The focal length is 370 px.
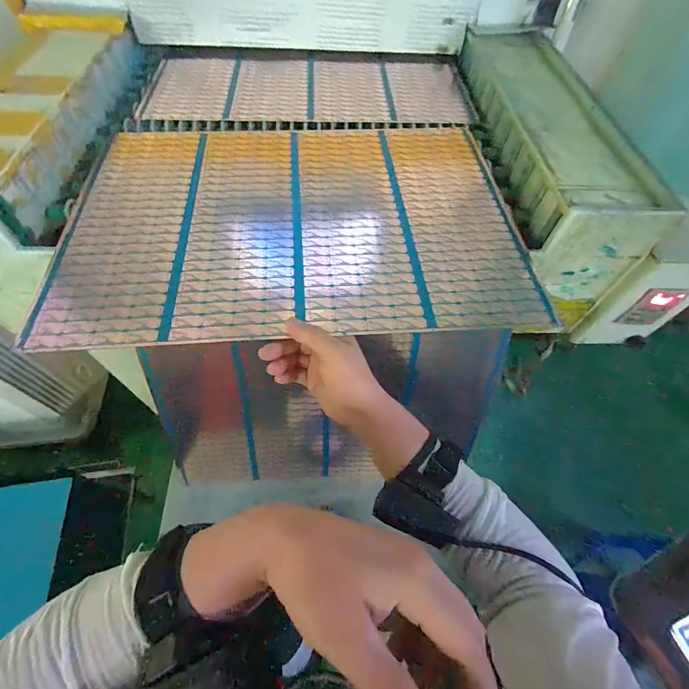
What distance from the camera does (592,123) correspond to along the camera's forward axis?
0.597 meters

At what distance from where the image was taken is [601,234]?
0.470 metres

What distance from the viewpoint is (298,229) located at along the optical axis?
492 millimetres

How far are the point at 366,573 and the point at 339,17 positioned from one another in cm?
96.1

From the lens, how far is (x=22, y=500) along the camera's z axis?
2.689 ft

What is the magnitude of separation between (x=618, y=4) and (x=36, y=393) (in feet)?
5.547

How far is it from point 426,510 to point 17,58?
99.5 centimetres

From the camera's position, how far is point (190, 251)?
45.9cm

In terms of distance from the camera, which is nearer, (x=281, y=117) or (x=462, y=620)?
(x=462, y=620)

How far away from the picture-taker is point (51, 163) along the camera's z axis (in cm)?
52.6

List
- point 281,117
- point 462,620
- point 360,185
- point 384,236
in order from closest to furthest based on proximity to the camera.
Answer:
1. point 462,620
2. point 384,236
3. point 360,185
4. point 281,117

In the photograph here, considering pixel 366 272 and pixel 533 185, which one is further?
pixel 533 185

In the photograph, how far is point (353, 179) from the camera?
0.554m

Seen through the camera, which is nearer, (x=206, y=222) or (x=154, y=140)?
(x=206, y=222)

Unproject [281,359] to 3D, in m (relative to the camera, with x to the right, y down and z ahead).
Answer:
(-0.069, 0.016, 0.402)

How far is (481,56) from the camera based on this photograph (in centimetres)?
71.8

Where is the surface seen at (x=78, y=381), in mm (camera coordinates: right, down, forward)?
(-853, 117, 1162)

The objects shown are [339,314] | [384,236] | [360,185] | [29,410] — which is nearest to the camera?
[339,314]

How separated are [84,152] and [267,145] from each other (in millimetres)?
315

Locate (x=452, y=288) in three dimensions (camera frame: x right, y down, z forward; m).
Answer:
(0.132, -0.069, 0.450)

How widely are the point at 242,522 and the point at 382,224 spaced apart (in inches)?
15.84

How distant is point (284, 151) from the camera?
58.2cm

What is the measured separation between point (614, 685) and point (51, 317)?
0.583 m
